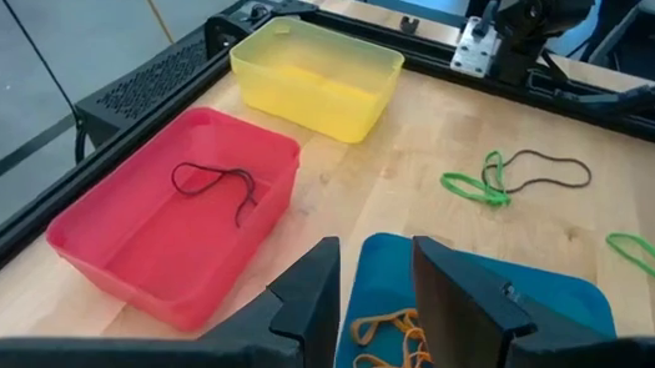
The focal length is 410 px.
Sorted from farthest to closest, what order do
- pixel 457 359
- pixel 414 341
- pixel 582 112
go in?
1. pixel 582 112
2. pixel 414 341
3. pixel 457 359

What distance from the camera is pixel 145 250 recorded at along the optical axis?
1.196 ft

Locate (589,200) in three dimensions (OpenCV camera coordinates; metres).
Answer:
(0.296, 0.018, 0.445)

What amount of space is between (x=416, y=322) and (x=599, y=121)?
417 mm

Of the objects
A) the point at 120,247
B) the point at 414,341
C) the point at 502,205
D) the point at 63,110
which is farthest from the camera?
the point at 63,110

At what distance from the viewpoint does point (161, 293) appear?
1.102 feet

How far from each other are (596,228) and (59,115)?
6.874 ft

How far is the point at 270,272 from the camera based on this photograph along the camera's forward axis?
1.176ft

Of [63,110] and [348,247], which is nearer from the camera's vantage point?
[348,247]

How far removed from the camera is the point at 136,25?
2513mm

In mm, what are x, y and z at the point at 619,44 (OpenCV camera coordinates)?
(1150, -551, 1552)

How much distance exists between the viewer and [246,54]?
0.51 metres

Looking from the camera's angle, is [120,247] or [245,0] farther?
[245,0]

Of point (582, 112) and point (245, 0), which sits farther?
point (245, 0)

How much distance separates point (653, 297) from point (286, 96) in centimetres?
42.5

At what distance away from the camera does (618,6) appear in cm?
145.8

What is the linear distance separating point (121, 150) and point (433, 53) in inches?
18.45

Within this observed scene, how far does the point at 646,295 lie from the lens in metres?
0.36

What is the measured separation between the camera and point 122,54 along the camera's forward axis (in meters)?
2.27

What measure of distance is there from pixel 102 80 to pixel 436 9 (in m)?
2.17

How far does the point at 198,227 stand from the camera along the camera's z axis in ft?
1.26

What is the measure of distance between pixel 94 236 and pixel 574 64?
72.1 centimetres

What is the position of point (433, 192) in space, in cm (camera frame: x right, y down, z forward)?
(11.6, 1.0, 43.8)
